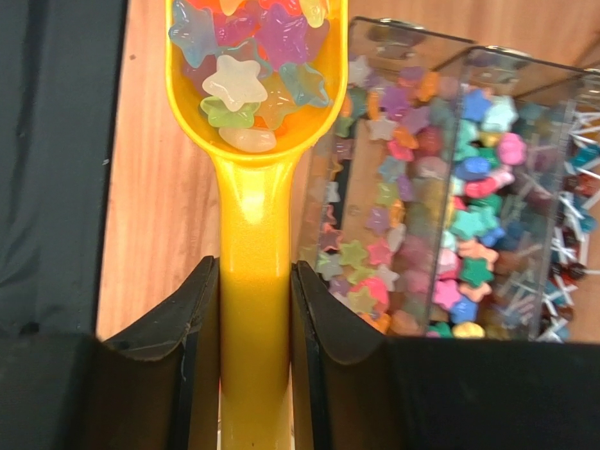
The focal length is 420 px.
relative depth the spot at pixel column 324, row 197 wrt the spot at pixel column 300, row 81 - 7.9 in.
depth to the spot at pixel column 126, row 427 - 2.0 in.
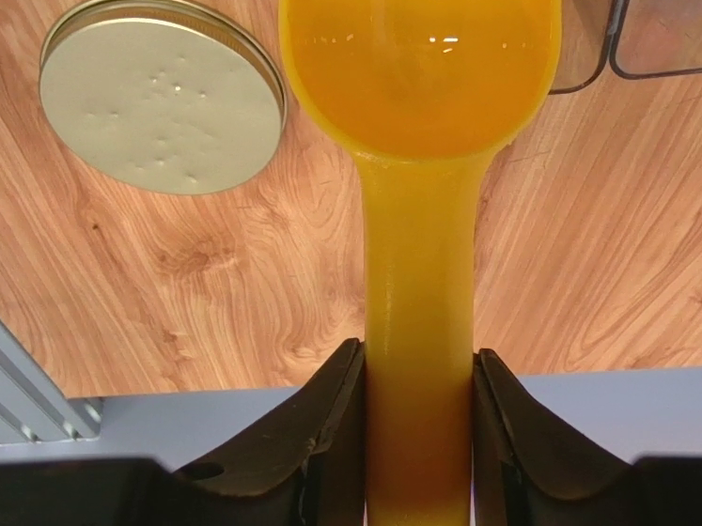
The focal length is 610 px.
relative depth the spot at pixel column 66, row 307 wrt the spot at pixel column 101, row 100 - 5.1 in.
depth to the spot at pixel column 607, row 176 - 11.1 in.
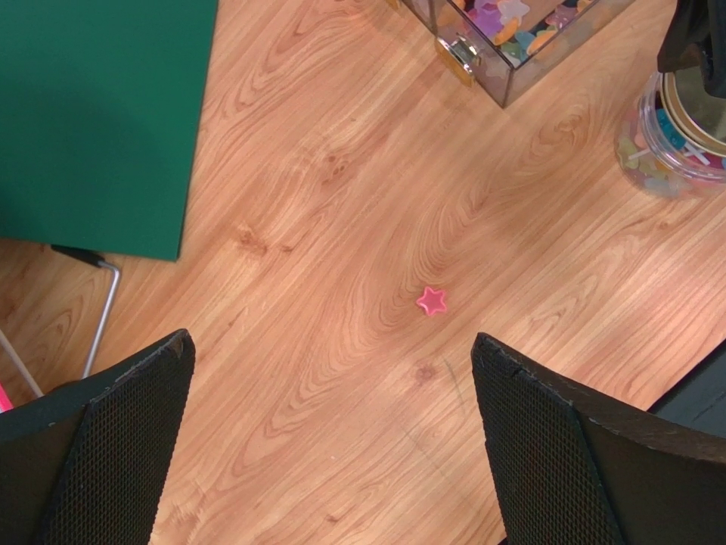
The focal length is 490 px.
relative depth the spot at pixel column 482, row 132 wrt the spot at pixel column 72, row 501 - 11.2 in.
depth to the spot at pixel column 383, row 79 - 14.9 in.
